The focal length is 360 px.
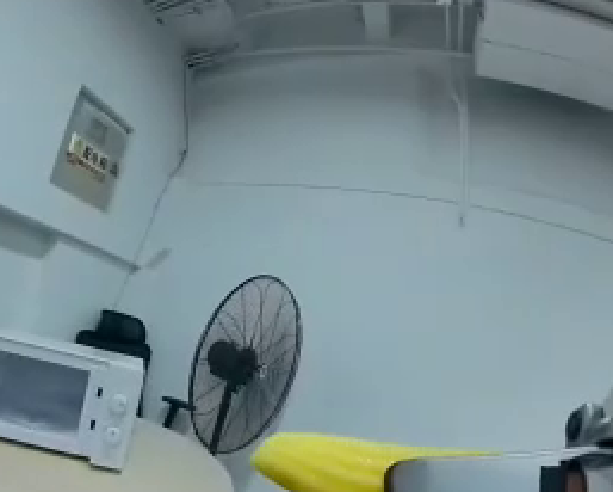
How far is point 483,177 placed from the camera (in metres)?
2.056

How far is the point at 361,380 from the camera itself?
1761 mm

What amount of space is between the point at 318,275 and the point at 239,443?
95.3 cm

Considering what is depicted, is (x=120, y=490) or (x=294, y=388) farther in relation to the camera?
(x=294, y=388)

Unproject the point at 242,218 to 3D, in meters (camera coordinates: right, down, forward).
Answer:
(-0.369, -0.169, 2.187)

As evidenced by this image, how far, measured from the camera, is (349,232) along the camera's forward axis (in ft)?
6.691

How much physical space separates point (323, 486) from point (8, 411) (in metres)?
0.856

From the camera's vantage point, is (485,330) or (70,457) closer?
(70,457)

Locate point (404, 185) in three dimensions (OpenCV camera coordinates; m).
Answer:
(0.521, -0.329, 2.091)

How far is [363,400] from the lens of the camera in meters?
1.725

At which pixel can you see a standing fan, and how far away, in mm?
(242,357), 1441 mm

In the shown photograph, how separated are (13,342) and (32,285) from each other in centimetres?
112.8

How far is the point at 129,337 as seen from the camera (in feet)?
6.142

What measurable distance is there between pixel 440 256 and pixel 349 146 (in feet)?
2.568

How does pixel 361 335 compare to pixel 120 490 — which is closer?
pixel 120 490

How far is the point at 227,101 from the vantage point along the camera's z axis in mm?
2502

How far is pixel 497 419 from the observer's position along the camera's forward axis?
5.351 feet

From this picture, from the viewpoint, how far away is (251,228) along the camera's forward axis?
2.149 metres
